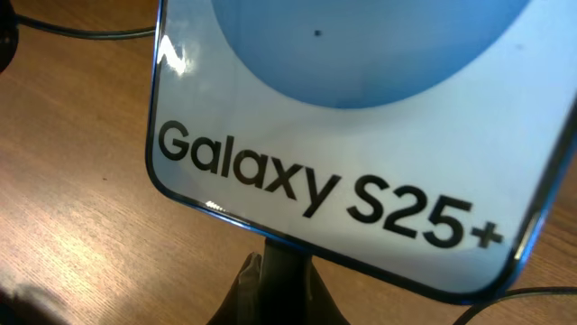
L/R offset from the gripper to the phone @ (361, 123): 0.6 in to the right
vertical TCP jog to the phone @ (361, 123) in wrist frame: 2.2 in up
